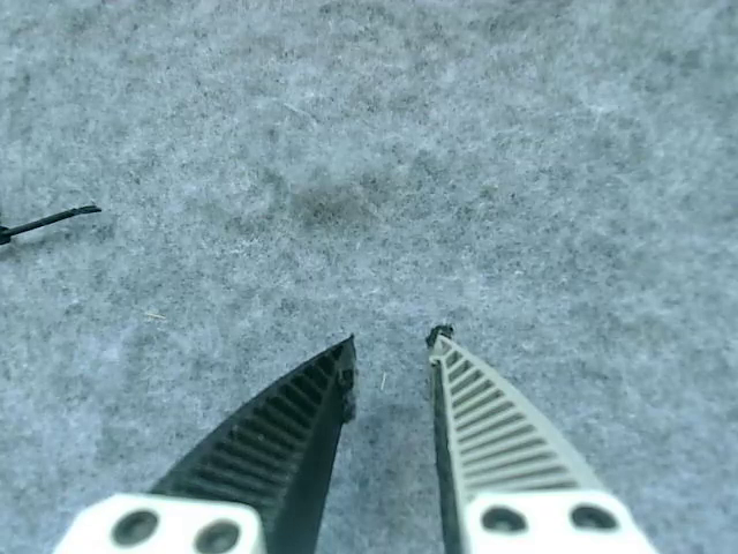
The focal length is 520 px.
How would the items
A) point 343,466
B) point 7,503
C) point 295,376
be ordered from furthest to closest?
point 7,503
point 343,466
point 295,376

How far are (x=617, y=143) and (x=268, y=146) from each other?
90 mm

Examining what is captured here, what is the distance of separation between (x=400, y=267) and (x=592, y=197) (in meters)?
0.050

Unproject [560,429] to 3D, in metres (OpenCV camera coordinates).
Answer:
(0.046, 0.037, 0.125)

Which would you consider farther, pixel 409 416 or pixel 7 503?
pixel 7 503

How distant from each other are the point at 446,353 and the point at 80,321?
0.354 ft

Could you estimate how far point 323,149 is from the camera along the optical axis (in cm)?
14.0

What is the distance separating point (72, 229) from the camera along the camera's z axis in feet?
0.507

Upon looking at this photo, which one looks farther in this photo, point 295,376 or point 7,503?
point 7,503

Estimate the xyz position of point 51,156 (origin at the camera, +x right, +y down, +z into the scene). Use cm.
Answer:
(-9.5, -3.6, 15.7)

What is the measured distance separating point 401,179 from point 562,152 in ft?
0.131

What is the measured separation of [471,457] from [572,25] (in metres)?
0.107

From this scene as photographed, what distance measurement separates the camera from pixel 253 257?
143 mm

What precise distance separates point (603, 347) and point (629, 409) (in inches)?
0.59

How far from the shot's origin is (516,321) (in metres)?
0.129

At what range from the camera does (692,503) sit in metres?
0.119

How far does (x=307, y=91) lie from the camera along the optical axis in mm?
142

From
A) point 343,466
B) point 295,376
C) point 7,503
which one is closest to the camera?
point 295,376

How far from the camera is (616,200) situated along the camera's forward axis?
4.96 inches

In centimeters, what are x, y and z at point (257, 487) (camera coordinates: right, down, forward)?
(-1.8, 3.4, 8.4)

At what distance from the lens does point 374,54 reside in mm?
139

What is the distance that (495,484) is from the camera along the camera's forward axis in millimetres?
81

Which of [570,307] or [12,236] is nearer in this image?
[570,307]
